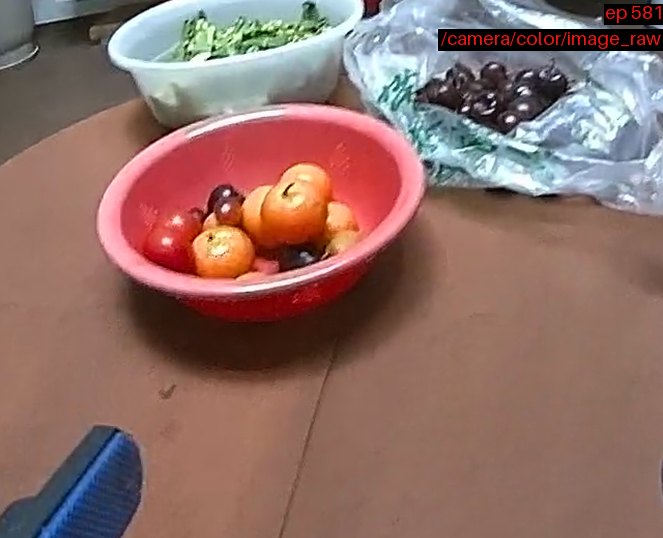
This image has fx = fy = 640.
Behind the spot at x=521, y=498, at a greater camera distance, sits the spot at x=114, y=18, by 1947 mm.
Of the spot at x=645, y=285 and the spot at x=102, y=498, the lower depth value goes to the spot at x=102, y=498.
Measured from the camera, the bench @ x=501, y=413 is 295 mm away.
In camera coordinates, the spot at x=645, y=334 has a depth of 320 mm.
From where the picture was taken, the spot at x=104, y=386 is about 333 mm away.
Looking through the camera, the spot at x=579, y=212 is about 412 mm away.
